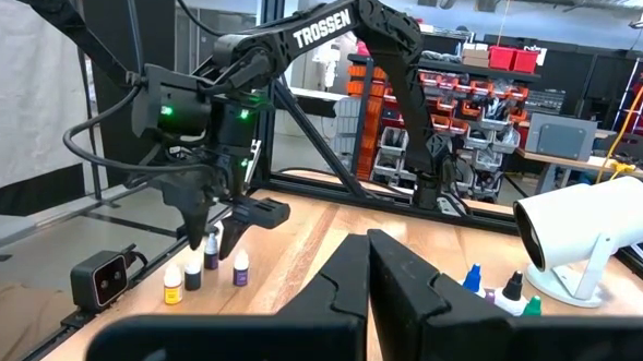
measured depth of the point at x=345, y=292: 6.6 cm
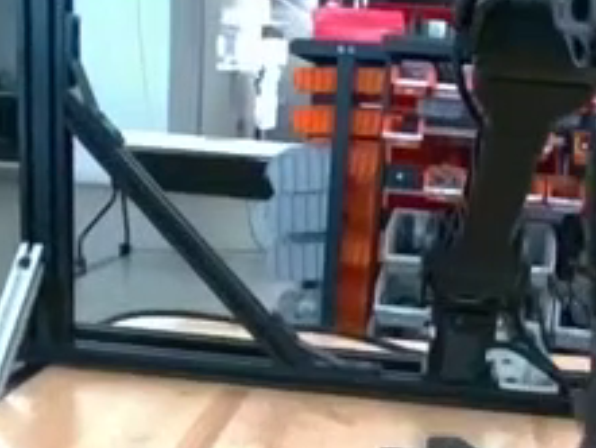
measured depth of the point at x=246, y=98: 507.0 cm
